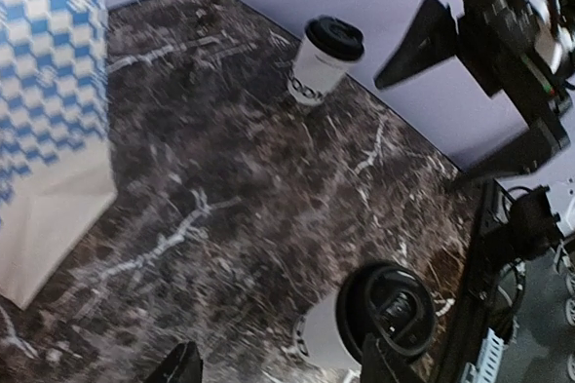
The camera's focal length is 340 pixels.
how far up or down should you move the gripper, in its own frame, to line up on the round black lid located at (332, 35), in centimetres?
up: 9.6
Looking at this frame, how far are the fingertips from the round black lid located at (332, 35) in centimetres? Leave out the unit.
40.3
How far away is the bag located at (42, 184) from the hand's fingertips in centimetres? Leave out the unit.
22.7
